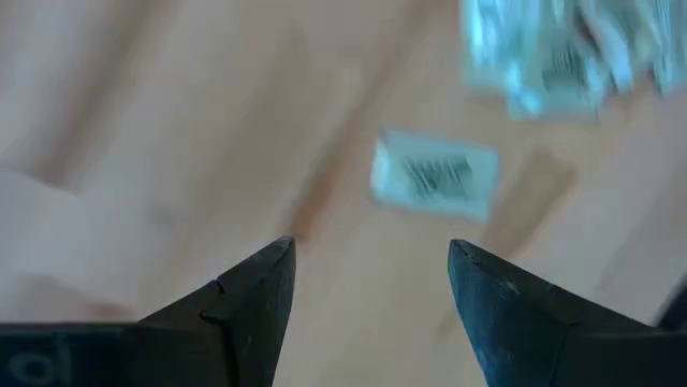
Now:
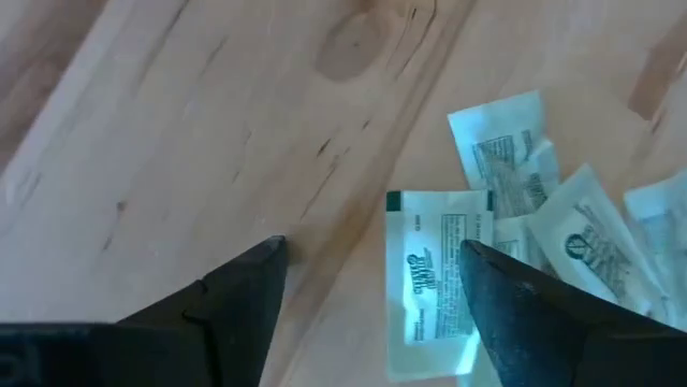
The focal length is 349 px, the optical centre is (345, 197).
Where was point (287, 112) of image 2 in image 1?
out of view
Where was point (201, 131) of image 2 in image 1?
out of view
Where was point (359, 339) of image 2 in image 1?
[442, 70]
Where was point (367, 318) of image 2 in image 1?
[448, 56]
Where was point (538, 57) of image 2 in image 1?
out of view
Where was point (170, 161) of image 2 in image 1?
out of view
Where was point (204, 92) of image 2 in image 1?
out of view
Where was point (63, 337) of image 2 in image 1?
on the gripper
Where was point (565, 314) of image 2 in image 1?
on the gripper
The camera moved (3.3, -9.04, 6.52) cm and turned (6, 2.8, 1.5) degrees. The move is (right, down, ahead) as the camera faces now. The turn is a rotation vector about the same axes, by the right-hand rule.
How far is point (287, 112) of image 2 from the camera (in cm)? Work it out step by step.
Match in image 1: out of view, so can't triangulate
Estimated depth: about 10.2 cm
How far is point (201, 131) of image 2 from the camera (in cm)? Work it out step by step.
Match in image 1: out of view, so can't triangulate
Estimated depth: about 9.8 cm
